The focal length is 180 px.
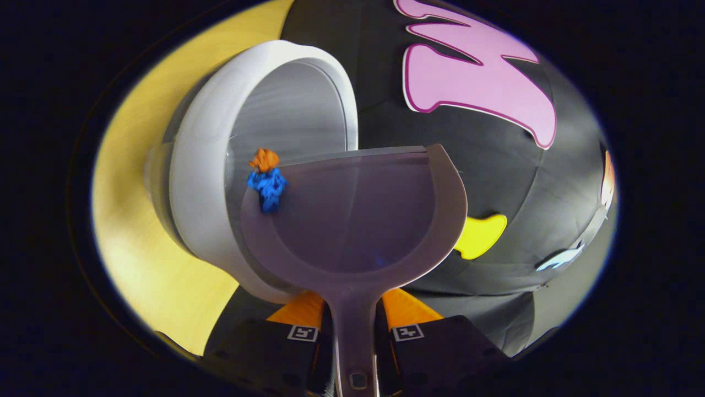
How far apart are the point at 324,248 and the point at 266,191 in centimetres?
8.3

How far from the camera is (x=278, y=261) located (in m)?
0.124

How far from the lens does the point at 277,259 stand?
0.126 metres

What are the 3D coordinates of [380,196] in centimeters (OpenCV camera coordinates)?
(2.5, -0.7, 15.9)

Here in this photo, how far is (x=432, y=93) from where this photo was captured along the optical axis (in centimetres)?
21.0

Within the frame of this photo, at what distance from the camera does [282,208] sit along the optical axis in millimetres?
166

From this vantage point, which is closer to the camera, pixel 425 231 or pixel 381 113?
pixel 425 231

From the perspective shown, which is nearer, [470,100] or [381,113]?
[470,100]

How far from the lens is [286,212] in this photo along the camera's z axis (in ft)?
0.538

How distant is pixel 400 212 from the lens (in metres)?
0.152

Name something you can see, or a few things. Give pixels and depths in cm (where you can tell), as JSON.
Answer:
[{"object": "lilac plastic dustpan", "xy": [358, 220], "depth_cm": 15.4}, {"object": "blue paper wad", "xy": [267, 184]}, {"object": "orange paper wad", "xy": [264, 160]}]

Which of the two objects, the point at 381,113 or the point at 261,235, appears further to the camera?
the point at 381,113

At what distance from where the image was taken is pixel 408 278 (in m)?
0.109

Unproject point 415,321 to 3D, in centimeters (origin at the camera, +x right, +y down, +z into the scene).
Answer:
(3.4, 7.3, 7.1)

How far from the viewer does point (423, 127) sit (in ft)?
0.868

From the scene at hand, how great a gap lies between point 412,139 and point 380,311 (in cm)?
30.6

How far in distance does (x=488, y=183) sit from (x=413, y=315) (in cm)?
29.2
